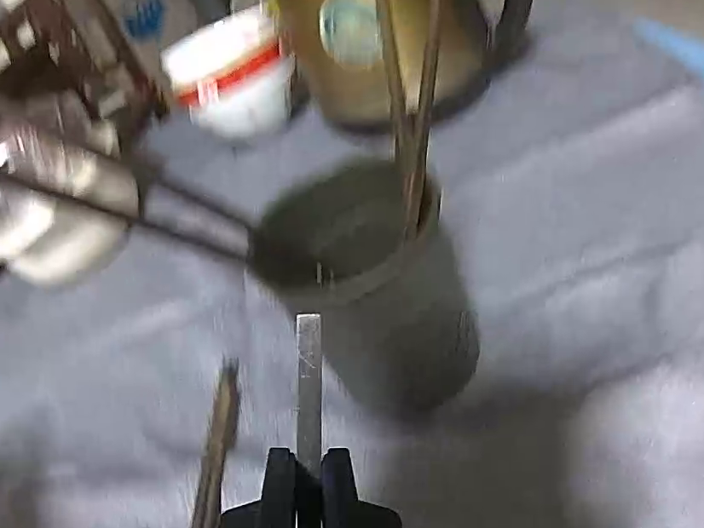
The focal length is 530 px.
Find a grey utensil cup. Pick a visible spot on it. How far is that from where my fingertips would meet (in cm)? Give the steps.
Where the fingertips would meet: at (305, 468), depth ≈ 12.9 cm
Grey utensil cup: at (400, 329), depth ≈ 20.0 cm
Forward = object depth - fingertip depth = 20.0 - 12.9 = 7.1 cm
Right of the fingertips ≈ 3.7 cm
Down from the fingertips ≈ -3.5 cm
Total distance = sqrt(forward^2 + right^2 + down^2) = sqrt(7.1^2 + 3.7^2 + (-3.5)^2) = 8.7 cm
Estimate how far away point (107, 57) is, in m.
1.381
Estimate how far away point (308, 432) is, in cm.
12.9
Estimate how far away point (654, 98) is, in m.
0.296
